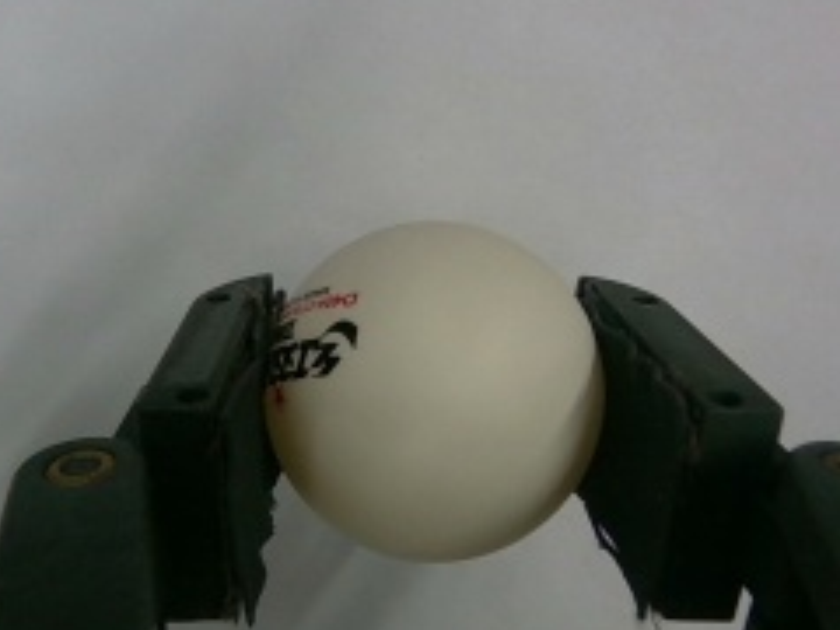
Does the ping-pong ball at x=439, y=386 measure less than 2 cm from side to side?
no
